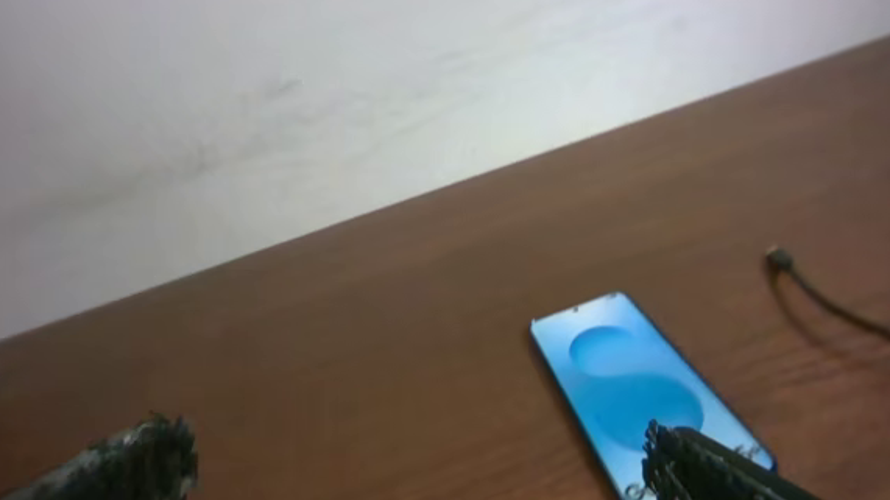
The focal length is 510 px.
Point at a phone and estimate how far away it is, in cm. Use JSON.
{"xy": [632, 383], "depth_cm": 30.2}
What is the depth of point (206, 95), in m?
0.54
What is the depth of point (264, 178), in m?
0.59
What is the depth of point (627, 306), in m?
0.35
